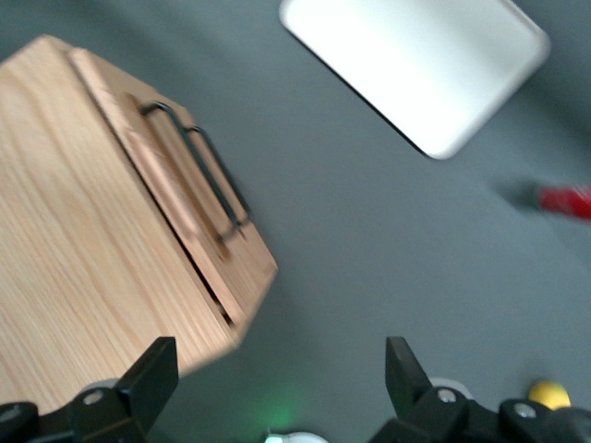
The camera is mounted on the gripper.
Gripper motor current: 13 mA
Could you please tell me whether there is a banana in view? No, there is no banana in view.
Does the spot at column 271, row 179 lie farther from the camera than the cabinet at column 84, row 240? Yes or no? Yes
Give the 3D distance separating the point at column 171, row 185 and the cabinet at column 84, row 240. 93 millimeters
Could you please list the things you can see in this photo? I can see a wooden cabinet with dark handles, a white tray-like object, a red object, a yellow rounded object, part of a white object near a green glow, and black gripper fingers on a grey surface.
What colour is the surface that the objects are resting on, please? The surface is a bluish grey.
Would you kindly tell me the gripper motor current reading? 13 mA
